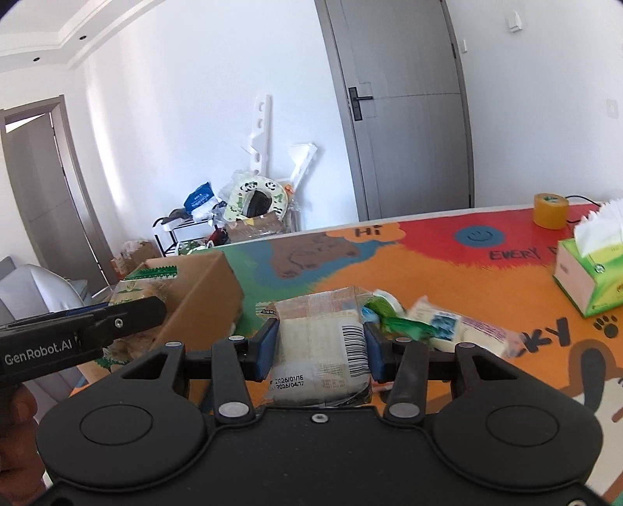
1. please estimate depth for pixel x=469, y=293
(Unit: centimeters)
33.9
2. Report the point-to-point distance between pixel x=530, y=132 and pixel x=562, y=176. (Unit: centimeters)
27.4
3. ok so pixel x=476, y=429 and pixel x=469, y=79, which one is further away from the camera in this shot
pixel x=469, y=79
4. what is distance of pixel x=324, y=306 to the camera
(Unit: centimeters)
13.7
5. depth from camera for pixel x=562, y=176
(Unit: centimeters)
76.5
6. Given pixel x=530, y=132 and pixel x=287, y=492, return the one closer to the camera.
pixel x=287, y=492
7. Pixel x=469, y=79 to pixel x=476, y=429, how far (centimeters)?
196.3
